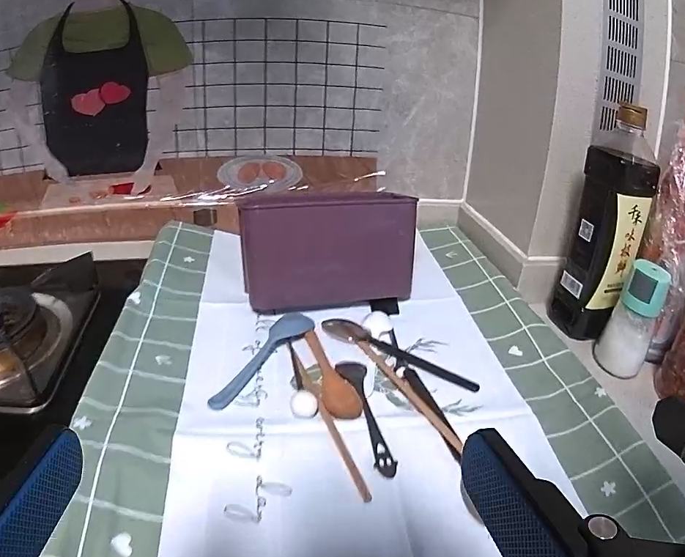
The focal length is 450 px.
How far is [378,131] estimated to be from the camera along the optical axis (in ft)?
2.016

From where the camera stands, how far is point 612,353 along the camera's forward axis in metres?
0.414

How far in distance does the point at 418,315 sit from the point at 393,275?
5.2 centimetres

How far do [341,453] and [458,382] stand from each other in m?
0.139

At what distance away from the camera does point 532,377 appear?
0.405 meters

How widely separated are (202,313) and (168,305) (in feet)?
0.127

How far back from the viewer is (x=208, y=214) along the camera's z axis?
0.612m

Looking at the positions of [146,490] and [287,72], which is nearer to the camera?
[146,490]

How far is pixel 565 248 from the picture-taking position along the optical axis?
0.526 metres

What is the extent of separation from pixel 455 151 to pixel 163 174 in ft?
1.404

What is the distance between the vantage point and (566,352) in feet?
1.384

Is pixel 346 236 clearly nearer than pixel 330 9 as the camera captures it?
Yes

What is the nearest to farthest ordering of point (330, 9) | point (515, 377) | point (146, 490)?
point (146, 490) < point (515, 377) < point (330, 9)

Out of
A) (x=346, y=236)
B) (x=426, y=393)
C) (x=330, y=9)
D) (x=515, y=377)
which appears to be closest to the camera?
(x=426, y=393)

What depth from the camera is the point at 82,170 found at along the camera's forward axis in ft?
1.809

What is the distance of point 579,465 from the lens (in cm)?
30.3

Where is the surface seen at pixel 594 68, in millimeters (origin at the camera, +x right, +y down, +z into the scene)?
(299, -238, 420)

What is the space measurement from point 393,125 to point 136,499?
21.88 inches

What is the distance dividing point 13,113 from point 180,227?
0.310 metres

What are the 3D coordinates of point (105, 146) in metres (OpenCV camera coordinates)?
(-0.323, -0.188, 0.544)

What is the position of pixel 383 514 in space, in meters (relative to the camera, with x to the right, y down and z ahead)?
(0.032, 0.153, 0.268)

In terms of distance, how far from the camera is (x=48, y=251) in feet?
1.834

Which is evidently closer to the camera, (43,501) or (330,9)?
(43,501)
